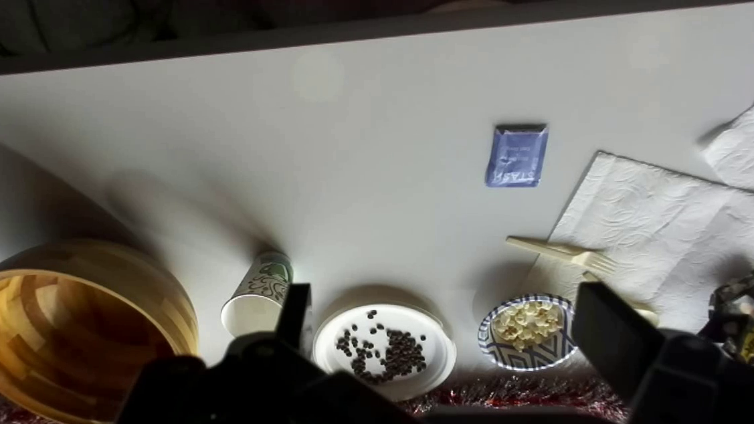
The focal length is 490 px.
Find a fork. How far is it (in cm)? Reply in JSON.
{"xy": [579, 256], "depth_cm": 65.3}
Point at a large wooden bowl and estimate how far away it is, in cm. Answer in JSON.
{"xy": [77, 311], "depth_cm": 77.4}
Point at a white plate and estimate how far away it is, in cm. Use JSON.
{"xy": [398, 318], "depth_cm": 74.3}
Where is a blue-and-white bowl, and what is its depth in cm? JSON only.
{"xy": [550, 353], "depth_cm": 72.9}
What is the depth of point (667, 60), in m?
0.508
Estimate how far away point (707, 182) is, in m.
0.581
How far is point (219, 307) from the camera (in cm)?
76.1
